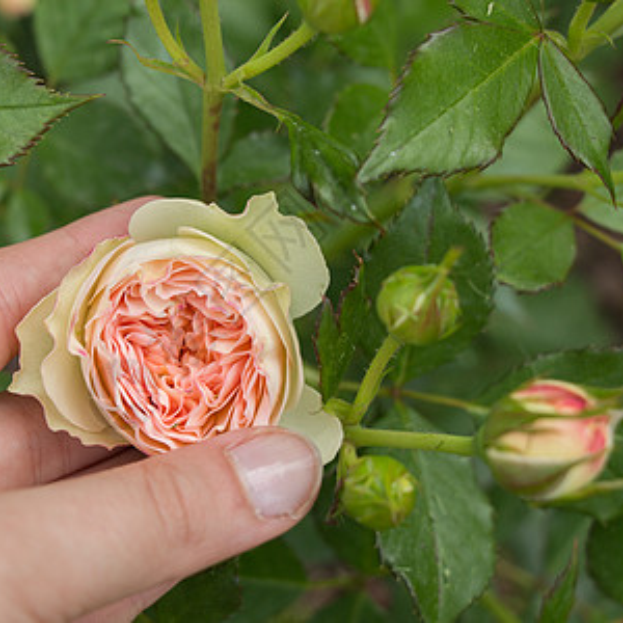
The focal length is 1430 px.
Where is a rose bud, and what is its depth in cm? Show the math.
Position in the image: (181, 331)
Opposite edges: (11, 385), (327, 285)
Size in the image = sqrt((327 - 11)**2 + (385 - 285)**2) = 331 px
Real size ~ 7.1 cm
Depth = focal length * real size / size in the image = 1430 * 7.1 / 331 = 30.7 cm
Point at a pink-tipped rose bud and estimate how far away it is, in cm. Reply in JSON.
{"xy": [549, 439], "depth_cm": 26.8}
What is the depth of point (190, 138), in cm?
37.0
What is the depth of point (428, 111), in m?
0.293
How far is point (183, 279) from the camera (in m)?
0.303
